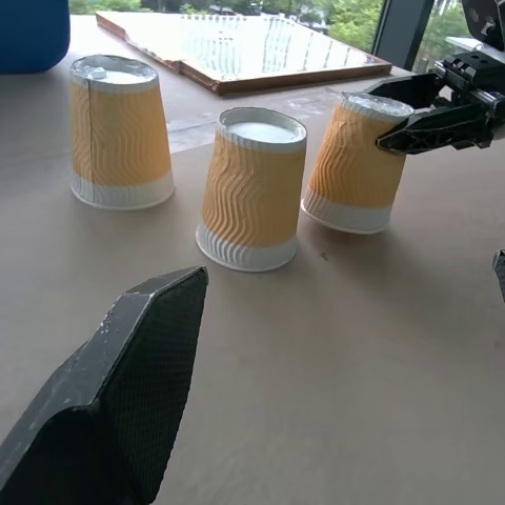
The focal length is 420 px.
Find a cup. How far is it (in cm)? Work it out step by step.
Position in the image: (120, 173)
Edges: (121, 58), (123, 209)
Size in the image = sqrt((123 - 121)^2 + (209 - 58)^2) = 151 px
True size ≈ 10.2 cm
Depth = focal length * true size / size in the image = 420 * 10.2 / 151 = 28.4 cm
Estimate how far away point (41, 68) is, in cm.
44.6
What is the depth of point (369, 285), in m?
0.28
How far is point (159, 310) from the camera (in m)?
0.08
